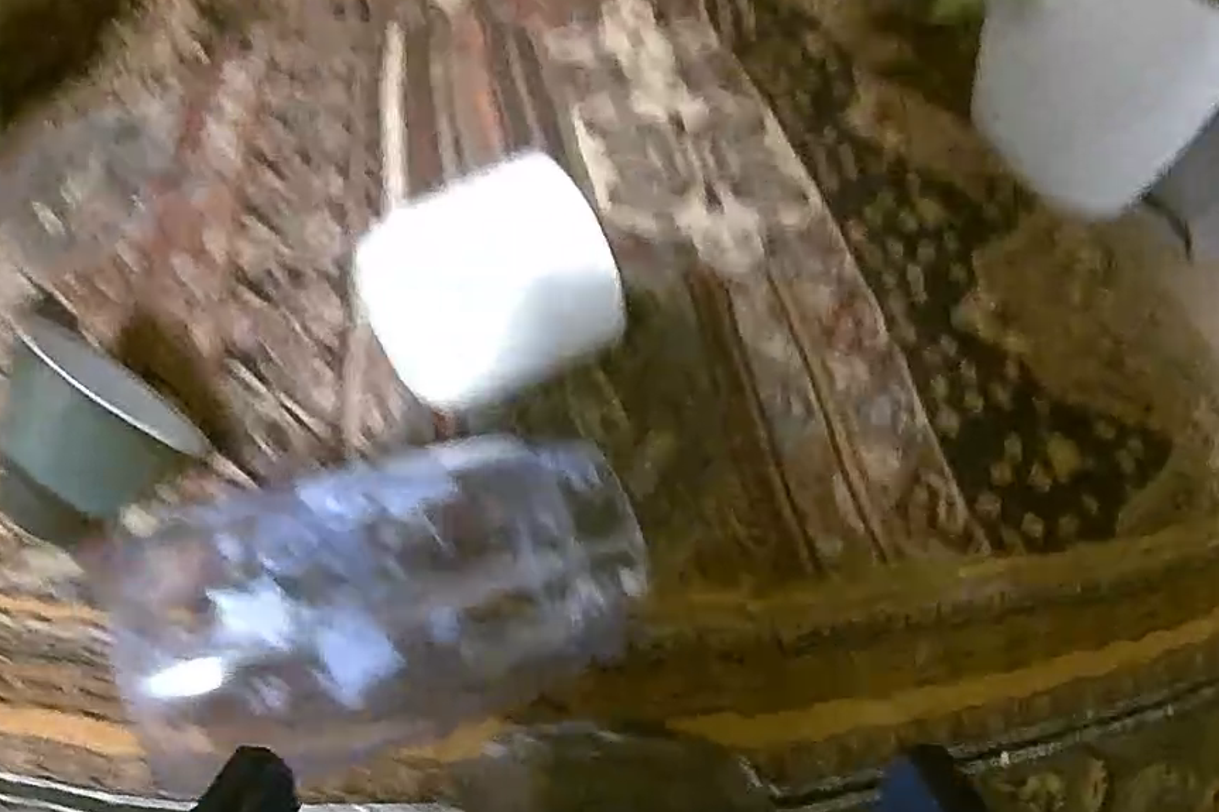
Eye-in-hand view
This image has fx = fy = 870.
Operator: I need the green cup at (91, 430) at the patterned cloth at (1023, 557). Do I move it left or right in the picture?
Robot: right
Operator: Down or up: in the picture, where is the white cup at (486, 302) compared with the green cup at (91, 430)?
Robot: up
Operator: Which direction, right or left, would a robot push the patterned cloth at (1023, 557) to get it to the white cup at (486, 302)?
Robot: left
Operator: Up or down in the image: which way must the green cup at (91, 430) move to reach the potted plant?
Robot: up
Operator: Tell me whether the patterned cloth at (1023, 557) needs to go down or up in the image to reach the white cup at (486, 302).
Robot: up
Operator: To reach the potted plant, does the white cup at (486, 302) need to go left or right, judging by the image?
Robot: right
Operator: is the white cup at (486, 302) less than 0.04 meters across
(yes/no)
Robot: no
